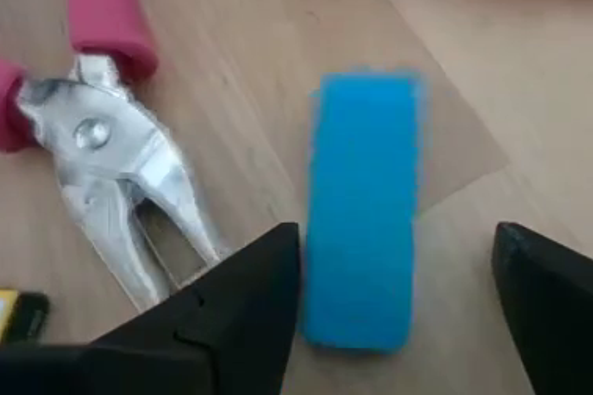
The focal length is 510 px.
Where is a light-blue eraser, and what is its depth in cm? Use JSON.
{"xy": [364, 162], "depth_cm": 10.8}
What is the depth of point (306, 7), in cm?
13.9
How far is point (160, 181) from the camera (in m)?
0.106
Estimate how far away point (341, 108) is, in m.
0.113
